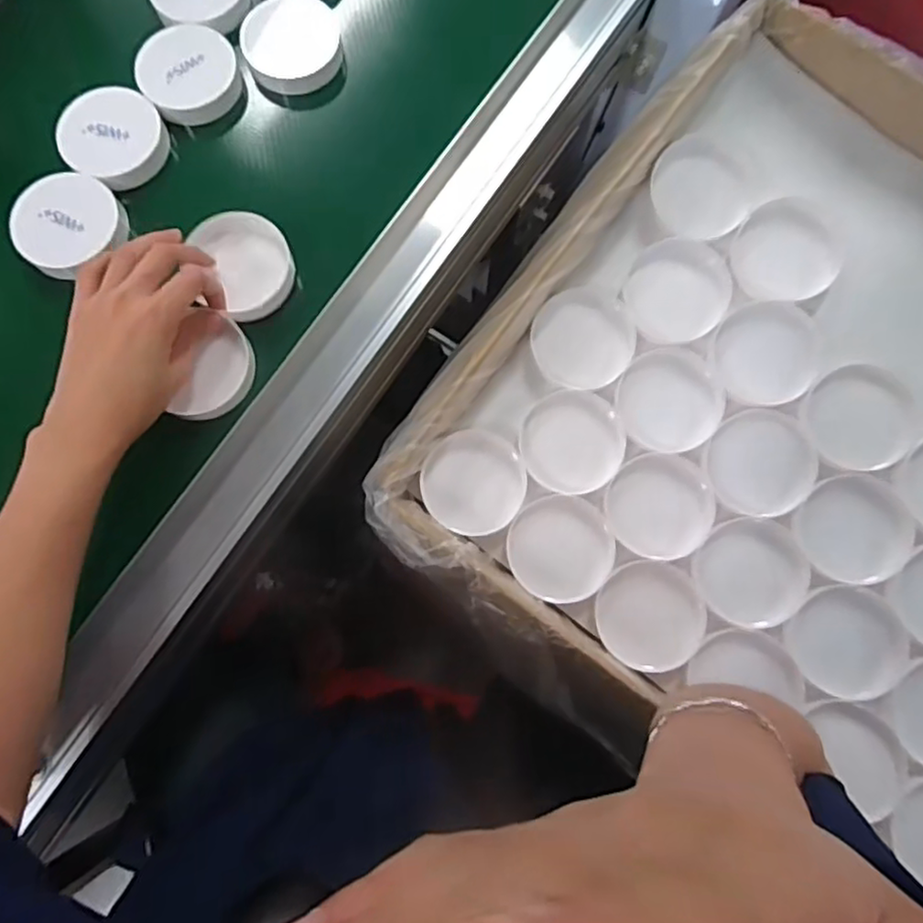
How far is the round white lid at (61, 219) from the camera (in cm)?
48.2
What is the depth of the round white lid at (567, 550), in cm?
47.4
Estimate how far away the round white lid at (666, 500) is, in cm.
47.4
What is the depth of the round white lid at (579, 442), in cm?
48.0
